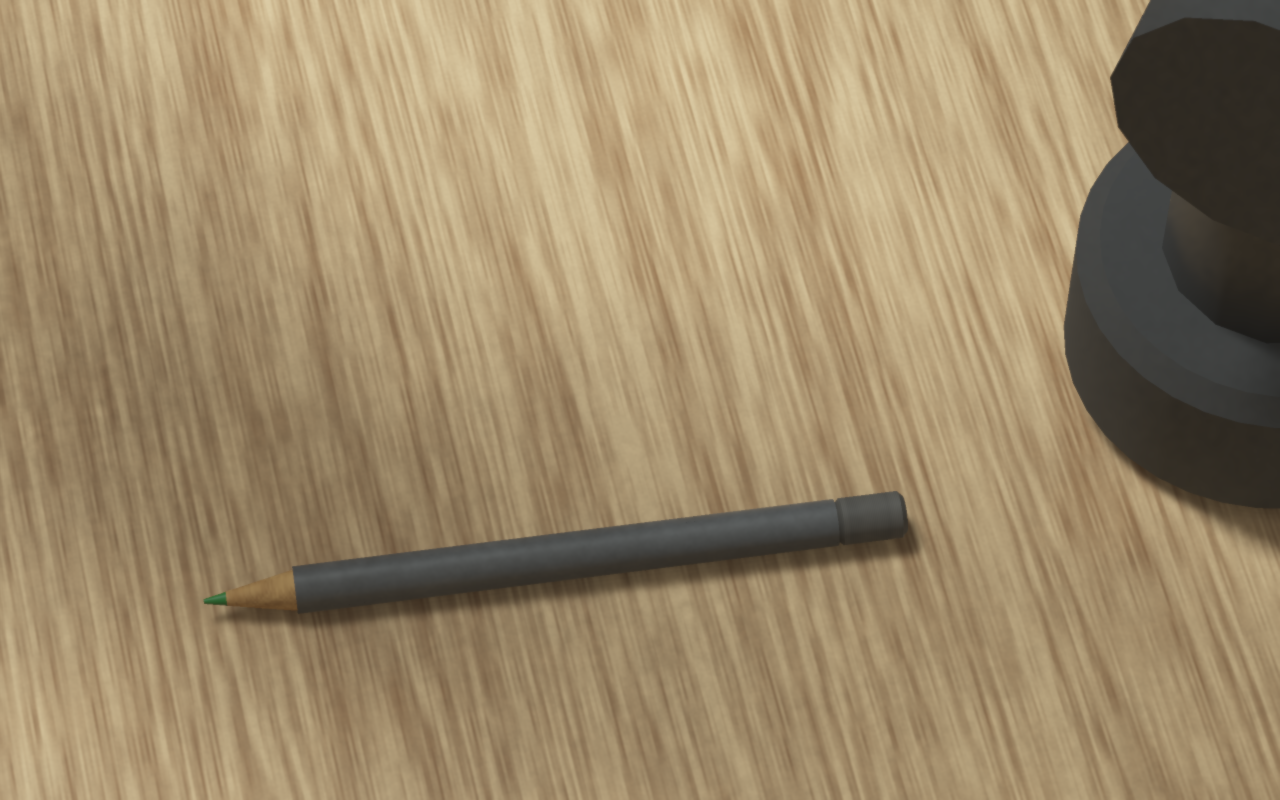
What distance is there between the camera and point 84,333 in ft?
2.762

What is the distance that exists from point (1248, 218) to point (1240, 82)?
1.39 inches

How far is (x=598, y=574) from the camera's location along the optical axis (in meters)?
0.809

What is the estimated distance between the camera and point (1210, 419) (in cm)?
79.8

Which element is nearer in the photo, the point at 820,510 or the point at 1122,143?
the point at 820,510

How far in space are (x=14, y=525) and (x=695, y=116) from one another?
15.7cm

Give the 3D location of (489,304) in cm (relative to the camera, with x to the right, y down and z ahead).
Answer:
(-2.9, -1.8, 84.6)

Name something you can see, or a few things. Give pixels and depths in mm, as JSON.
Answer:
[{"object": "pen", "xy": [576, 554], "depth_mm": 806}]

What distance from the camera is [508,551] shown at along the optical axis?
0.806 m

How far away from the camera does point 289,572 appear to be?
0.805 metres

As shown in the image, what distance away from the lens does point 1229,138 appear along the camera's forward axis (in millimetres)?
743

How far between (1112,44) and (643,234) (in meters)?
0.104

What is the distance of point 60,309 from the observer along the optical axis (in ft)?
2.772

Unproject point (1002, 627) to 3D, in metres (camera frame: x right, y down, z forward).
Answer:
(0.066, 0.041, 0.807)

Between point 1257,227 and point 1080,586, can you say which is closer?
point 1257,227

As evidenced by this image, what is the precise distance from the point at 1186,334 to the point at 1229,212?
0.047 meters

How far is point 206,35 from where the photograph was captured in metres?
0.881
